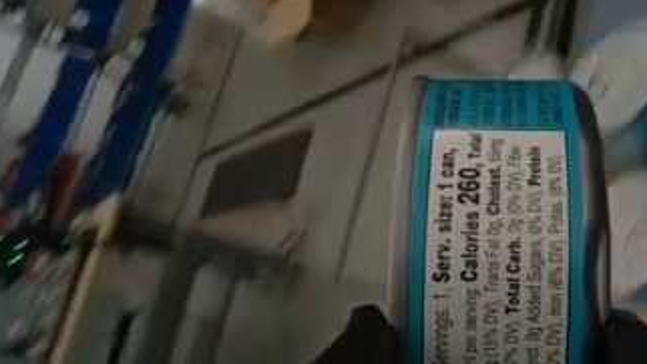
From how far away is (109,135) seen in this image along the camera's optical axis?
5.16m

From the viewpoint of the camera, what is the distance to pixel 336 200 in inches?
112.62

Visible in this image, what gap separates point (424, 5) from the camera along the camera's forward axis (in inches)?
111.55

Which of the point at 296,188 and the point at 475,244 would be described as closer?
the point at 475,244

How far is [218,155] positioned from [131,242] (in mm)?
2030

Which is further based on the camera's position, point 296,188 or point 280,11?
point 280,11

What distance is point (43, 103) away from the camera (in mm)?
5029

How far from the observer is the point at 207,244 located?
2.77 metres

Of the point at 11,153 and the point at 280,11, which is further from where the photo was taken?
the point at 11,153

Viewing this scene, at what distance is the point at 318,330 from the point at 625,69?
90.05 inches

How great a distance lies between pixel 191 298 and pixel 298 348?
516 millimetres

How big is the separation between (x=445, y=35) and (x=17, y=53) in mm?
3512

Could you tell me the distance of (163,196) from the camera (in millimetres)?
5429

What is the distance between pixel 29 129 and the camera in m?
4.98

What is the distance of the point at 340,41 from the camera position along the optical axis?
3.54 metres

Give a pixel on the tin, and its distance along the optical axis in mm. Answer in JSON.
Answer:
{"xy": [503, 286], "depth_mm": 92}

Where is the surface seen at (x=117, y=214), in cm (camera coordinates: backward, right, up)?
(-247.9, -71.3, -12.1)

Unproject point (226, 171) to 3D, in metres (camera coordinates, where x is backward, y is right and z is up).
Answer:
(-4.325, -0.592, 0.055)
